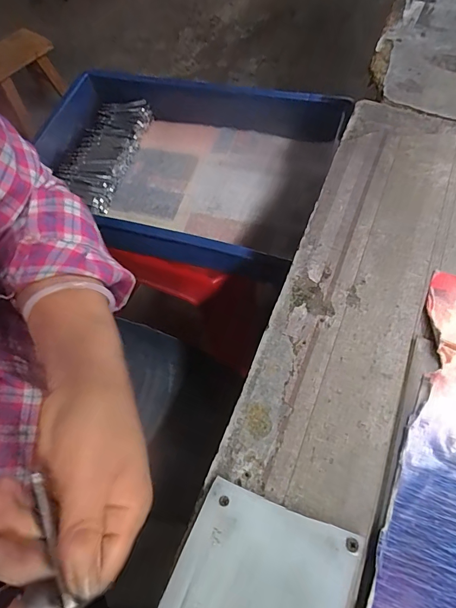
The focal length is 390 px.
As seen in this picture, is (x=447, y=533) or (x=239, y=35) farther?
(x=239, y=35)

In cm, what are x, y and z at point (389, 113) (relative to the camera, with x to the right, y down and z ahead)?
(16.2, -19.1, 39.4)

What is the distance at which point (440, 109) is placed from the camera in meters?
0.393

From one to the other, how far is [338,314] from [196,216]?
31.2 cm

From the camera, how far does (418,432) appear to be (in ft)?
0.848

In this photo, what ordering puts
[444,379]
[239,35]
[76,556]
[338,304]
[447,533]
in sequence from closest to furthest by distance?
1. [76,556]
2. [447,533]
3. [444,379]
4. [338,304]
5. [239,35]

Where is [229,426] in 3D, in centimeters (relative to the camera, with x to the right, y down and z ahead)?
(0.1, 8.3, 26.7)

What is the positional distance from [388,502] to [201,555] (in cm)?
11.6

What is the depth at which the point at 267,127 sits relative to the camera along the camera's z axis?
0.596 metres

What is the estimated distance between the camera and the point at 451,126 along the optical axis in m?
0.385

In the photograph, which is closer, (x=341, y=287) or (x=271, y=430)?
(x=271, y=430)

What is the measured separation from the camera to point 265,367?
284 mm

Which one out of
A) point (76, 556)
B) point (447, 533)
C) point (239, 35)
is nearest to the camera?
point (76, 556)

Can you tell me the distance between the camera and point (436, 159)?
0.369 meters

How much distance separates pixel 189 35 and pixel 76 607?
176.4cm

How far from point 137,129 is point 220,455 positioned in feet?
1.719

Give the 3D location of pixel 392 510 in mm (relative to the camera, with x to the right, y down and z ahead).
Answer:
(99, 124, 237)

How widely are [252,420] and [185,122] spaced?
0.532 m

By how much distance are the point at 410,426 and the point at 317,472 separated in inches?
2.73

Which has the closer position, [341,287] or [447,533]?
[447,533]

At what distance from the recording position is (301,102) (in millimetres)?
557

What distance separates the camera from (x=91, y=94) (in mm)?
622

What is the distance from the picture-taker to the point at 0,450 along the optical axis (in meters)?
0.298
